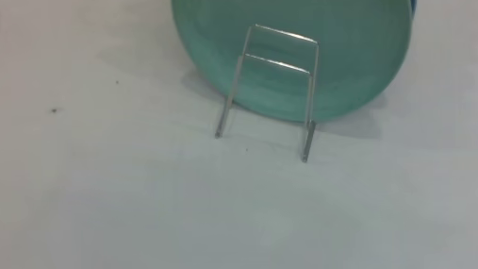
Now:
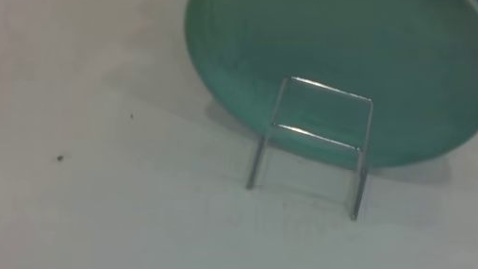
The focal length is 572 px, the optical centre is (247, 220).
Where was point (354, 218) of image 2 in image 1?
[305, 160]
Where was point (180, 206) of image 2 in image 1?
[158, 149]
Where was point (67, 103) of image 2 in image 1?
[61, 70]
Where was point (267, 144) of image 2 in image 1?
[231, 103]
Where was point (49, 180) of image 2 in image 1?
[43, 126]
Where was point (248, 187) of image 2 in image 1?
[217, 135]
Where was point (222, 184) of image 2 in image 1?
[194, 134]
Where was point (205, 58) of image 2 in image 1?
[184, 20]
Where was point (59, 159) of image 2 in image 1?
[53, 111]
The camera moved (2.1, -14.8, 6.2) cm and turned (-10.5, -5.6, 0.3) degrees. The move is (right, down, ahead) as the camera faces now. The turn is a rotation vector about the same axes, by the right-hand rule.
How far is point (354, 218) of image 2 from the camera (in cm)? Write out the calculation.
In image 1: (305, 160)
Lens distortion: small
Without the rotation = (305, 160) rotated by (10.5, 5.6, -0.3) degrees = (365, 48)
Disparity in y = 48 - 218 = -170 px
Pixels from centre = 48 - 220 = -172 px
Depth = (focal length * move down - pixels from centre * move ahead) / disparity = (572 * (-14.8) - (-172) * 6.2) / (-170) = (-8465.6 - (-1066.4)) / (-170) = -7399.2 / (-170) = 43.5 cm
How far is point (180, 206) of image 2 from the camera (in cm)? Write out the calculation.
In image 1: (158, 149)
Lens distortion: small
Without the rotation = (158, 149) rotated by (10.5, 5.6, -0.3) degrees = (212, 40)
Disparity in y = 40 - 206 = -166 px
Pixels from centre = 40 - 220 = -180 px
Depth = (focal length * move down - pixels from centre * move ahead) / disparity = (572 * (-14.8) - (-180) * 6.2) / (-166) = (-8465.6 - (-1116)) / (-166) = -7349.6 / (-166) = 44.3 cm
